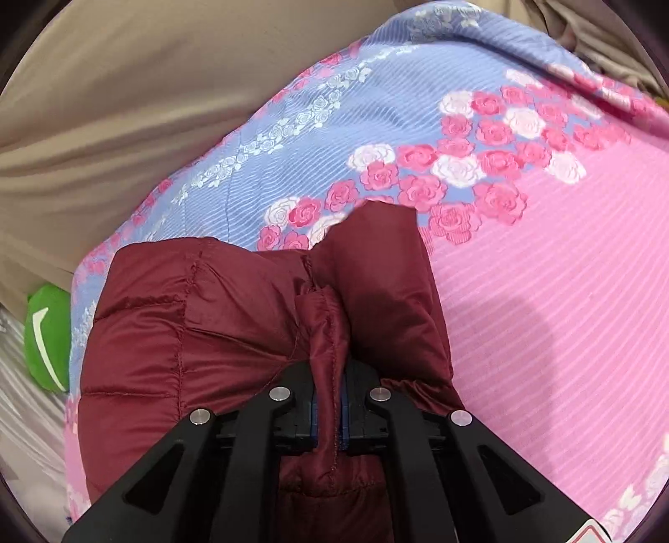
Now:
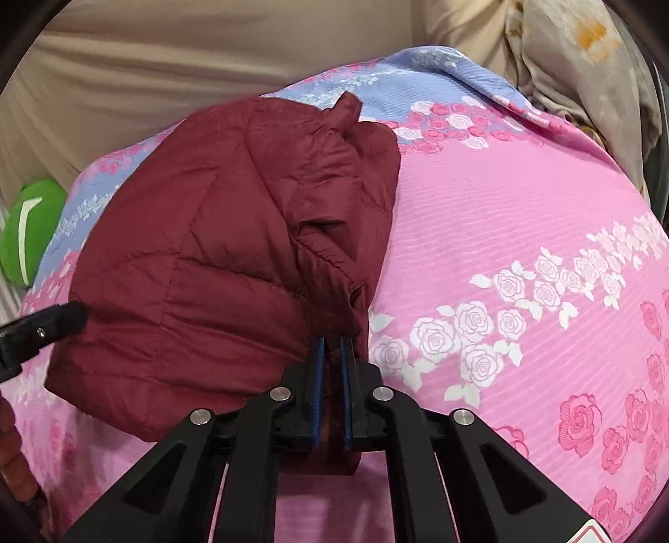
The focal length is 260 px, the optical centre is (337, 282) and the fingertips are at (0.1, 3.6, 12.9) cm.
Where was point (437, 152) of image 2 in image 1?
[523, 214]
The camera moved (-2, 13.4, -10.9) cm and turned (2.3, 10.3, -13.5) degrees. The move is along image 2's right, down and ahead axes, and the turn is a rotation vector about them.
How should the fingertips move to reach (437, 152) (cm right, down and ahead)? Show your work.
Same point in image 1: (523, 214)
Lens distortion: too large to triangulate
Depth by eye ≈ 24.9 cm
Right of the camera ≈ 11.2 cm
Down from the camera ≈ -14.5 cm
From the fingertips = (right, down, depth) - fingertips = (11.2, -14.5, 24.9) - (0.1, 3.6, 12.9) = (11.1, -18.1, 12.0) cm
Would closing now pinch that exact spot? no
